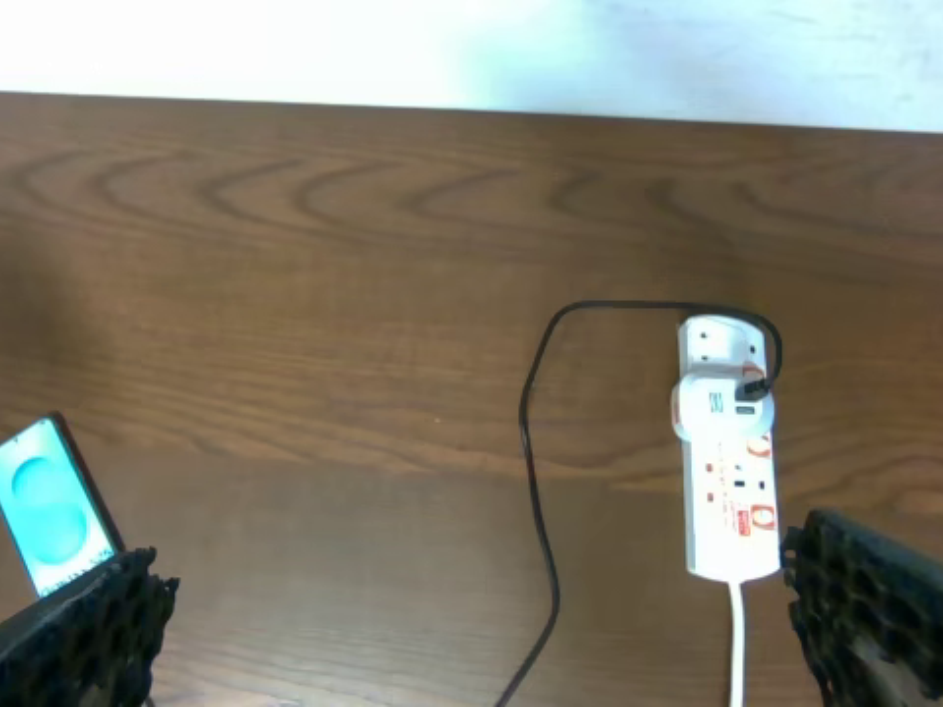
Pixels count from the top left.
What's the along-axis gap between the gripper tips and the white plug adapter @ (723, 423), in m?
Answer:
Roughly 0.331 metres.
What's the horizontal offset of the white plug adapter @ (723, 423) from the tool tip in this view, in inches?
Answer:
7.8 inches to the right, roughly.
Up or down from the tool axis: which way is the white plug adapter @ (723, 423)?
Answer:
Move the gripper down.
